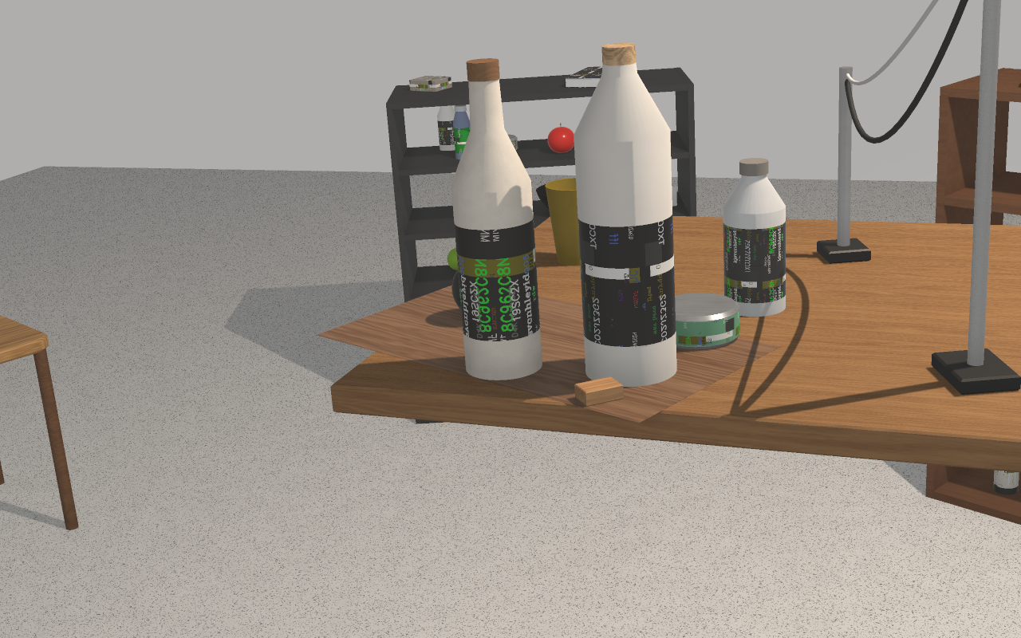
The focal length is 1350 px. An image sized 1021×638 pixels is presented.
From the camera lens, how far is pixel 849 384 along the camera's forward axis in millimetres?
1239

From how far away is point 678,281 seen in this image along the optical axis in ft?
5.17

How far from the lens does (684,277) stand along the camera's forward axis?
1.59 metres

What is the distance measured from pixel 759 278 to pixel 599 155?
0.30 meters

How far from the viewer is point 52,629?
2659 mm

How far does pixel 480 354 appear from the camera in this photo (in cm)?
130.5

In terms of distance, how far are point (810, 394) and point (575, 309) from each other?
35.0cm

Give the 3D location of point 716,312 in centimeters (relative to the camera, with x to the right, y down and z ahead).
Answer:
(20.6, -0.7, 134.9)

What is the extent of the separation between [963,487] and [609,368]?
1.93m

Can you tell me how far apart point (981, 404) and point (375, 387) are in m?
0.56

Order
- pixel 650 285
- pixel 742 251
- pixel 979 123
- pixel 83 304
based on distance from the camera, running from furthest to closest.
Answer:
pixel 83 304 > pixel 742 251 > pixel 650 285 > pixel 979 123

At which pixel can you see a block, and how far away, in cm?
[599, 391], 122.9 cm

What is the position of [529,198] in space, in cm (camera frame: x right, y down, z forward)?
(1.8, -11.4, 127.4)

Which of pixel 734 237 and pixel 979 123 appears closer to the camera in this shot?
pixel 979 123

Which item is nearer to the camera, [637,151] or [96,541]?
[637,151]

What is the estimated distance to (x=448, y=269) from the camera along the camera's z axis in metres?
3.65

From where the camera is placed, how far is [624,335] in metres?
1.25

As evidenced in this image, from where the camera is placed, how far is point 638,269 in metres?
1.23
